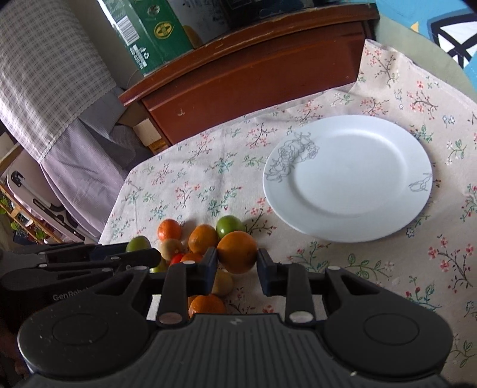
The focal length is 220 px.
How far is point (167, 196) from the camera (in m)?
0.36
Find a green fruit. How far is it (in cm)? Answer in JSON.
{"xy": [227, 224], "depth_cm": 23.3}
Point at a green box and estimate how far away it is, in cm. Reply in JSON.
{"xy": [148, 27], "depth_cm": 25.9}
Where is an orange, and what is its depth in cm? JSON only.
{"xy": [237, 248], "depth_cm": 14.0}
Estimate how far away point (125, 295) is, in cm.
6.5
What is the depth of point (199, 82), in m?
0.35
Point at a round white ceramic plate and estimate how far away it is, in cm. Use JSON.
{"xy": [350, 178], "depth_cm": 22.7}
